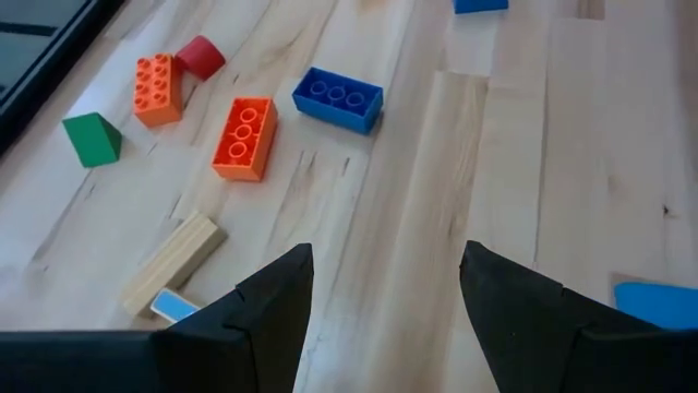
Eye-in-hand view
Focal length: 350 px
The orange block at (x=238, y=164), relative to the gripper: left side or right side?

Left.

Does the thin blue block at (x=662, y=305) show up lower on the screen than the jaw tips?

Yes.

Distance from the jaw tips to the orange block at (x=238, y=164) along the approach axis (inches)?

6.2 inches.

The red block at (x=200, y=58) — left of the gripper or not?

Yes.

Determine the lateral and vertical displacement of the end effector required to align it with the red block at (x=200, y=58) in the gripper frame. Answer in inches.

Left: 5.8 inches / up: 2.6 inches.

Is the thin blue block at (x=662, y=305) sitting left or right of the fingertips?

Right.

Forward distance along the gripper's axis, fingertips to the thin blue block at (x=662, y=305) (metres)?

0.063 metres.

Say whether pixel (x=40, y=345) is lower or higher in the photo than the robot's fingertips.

Lower.

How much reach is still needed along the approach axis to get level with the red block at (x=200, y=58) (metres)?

0.244 metres.

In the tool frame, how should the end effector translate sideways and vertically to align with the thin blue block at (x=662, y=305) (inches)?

Right: 6.2 inches / down: 2.5 inches.

